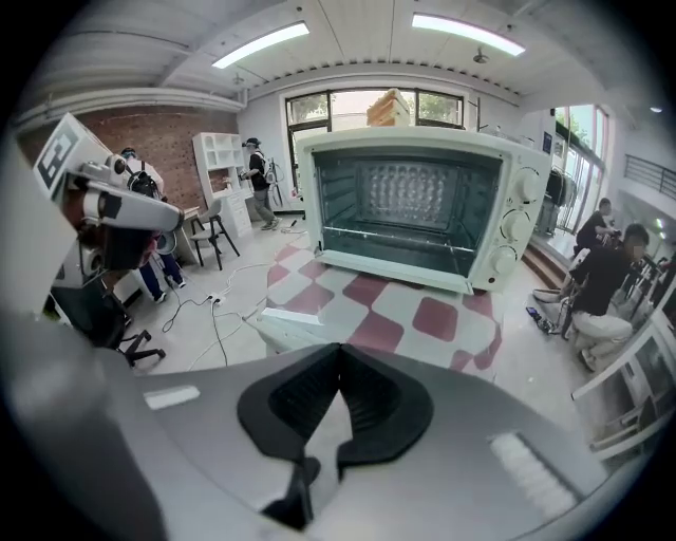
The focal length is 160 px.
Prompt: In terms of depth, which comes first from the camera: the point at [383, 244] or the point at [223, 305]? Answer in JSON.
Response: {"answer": "point at [383, 244]"}

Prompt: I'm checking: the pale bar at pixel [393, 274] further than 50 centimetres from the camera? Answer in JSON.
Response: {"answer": false}

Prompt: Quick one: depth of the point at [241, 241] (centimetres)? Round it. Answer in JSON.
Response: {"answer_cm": 240}

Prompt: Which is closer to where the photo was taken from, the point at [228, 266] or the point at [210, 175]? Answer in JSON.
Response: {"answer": "point at [228, 266]"}

